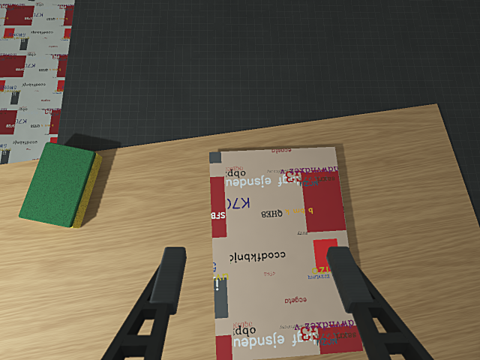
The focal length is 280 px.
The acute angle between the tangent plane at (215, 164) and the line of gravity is 90°.
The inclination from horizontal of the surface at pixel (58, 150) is 0°.
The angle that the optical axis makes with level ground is 77°.
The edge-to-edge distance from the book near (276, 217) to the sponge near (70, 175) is 134 mm.
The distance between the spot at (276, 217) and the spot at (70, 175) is 244 mm.
